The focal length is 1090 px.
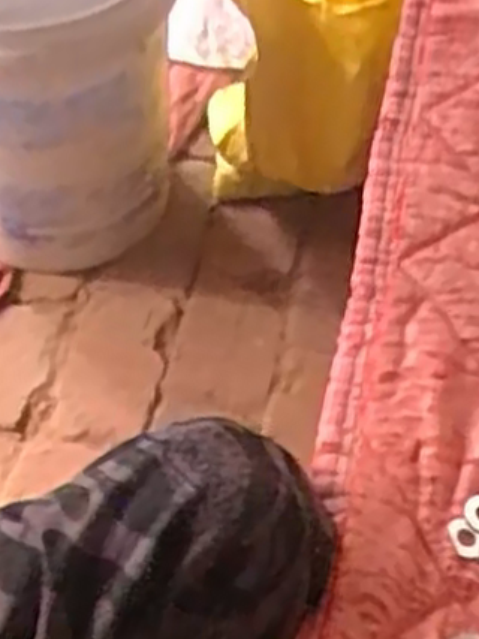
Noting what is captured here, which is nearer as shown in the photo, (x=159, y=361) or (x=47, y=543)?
(x=47, y=543)

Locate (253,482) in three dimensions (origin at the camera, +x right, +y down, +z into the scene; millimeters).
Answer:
(6, 75, 497)

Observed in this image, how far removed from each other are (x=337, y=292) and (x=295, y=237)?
0.074 m

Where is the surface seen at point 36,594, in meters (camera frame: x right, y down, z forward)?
(-0.091, 0.124, 0.476)

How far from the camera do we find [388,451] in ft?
1.893

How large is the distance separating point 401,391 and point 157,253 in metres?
0.602

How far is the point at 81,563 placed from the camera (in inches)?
18.86

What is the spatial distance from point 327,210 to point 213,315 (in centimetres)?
16.0

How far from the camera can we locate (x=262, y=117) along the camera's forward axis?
1.121m

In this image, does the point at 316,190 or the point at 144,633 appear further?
the point at 316,190

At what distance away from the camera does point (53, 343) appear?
1116 millimetres

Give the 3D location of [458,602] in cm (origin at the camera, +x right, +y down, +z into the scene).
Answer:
(10.7, 13.8, 53.5)

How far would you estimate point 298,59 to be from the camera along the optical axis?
41.04 inches

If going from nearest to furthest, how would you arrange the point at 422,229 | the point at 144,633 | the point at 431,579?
the point at 144,633 < the point at 431,579 < the point at 422,229

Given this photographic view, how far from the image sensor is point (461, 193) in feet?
2.249

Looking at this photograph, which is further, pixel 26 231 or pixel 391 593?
pixel 26 231

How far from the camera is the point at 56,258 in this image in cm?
111.6

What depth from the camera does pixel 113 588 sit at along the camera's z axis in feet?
1.568

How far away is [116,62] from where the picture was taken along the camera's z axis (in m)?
0.926

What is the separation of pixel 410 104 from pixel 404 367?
20.4cm

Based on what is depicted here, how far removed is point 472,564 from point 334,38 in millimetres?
590

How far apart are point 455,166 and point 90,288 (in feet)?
1.818

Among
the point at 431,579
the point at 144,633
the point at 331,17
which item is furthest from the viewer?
the point at 331,17
